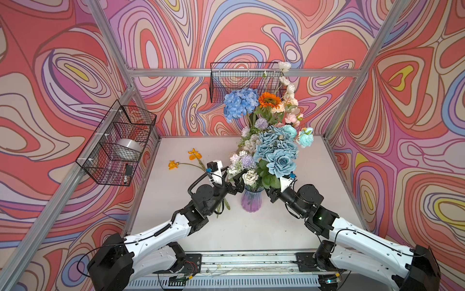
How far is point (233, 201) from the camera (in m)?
0.92
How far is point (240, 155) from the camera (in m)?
0.73
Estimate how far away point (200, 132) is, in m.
1.25
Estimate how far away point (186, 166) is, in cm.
106.4
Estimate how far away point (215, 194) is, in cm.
63.4
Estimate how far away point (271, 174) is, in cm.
56.5
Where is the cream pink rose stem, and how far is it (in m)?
(291, 104), 0.850 m
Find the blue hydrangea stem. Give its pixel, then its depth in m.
(236, 104), 0.726 m
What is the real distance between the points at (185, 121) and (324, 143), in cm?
96.0
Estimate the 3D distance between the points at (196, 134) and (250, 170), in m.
0.71
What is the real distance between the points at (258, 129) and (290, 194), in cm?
32.9
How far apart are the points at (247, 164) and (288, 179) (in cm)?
16.7
